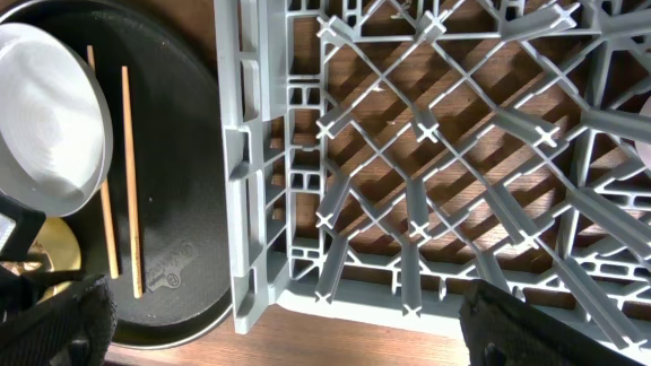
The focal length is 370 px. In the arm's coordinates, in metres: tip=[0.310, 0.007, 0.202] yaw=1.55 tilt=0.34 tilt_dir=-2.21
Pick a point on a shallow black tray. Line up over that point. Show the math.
Shallow black tray: at (178, 311)
Where the gripper would land: (360, 145)
Offset right in the picture: about -0.181 m
Offset up in the picture: about -0.192 m
Picture right, in the arm's axes = (cos(yaw), sin(yaw)) = (cos(1.55), sin(1.55)) = (0.021, 1.000)
Picture up, in the arm's axes = (-sin(yaw), cos(yaw)) = (-1.000, 0.021)
Move = offset right * picture right + offset up * picture up = -0.181 * (0.021, 1.000) + (-0.192) * (-1.000, 0.021) = (0.188, -0.185) m
Target = tip + move = (0.310, 0.007) + (0.188, -0.185) = (0.498, -0.178) m
Length of the move = sqrt(0.188^2 + (-0.185)^2) = 0.264 m
Already lined up (within 0.02 m)? 0.264 >= 0.02, so no
